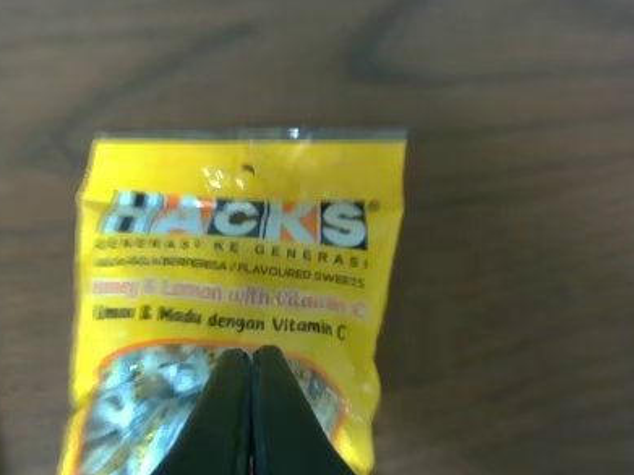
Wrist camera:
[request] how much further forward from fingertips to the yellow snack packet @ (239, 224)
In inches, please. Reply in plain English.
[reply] The approach-axis offset between the TCP and the yellow snack packet @ (239, 224) is 3.1 in.
